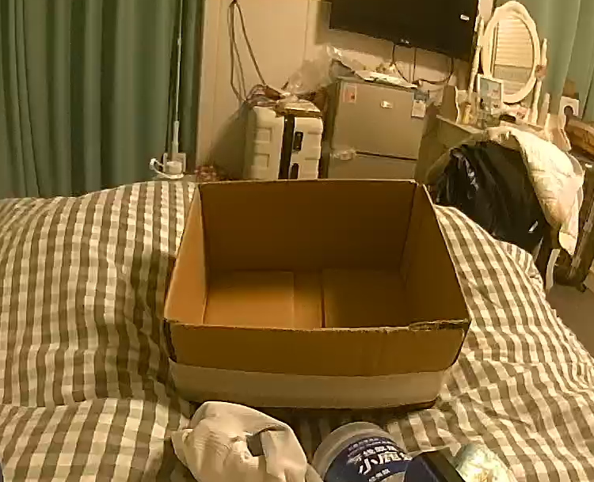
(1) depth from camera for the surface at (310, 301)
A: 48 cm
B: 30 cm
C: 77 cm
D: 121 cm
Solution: A
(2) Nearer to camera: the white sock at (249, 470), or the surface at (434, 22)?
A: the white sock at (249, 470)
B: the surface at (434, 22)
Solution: A
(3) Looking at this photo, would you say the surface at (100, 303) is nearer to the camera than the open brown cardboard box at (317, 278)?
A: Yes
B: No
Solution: A
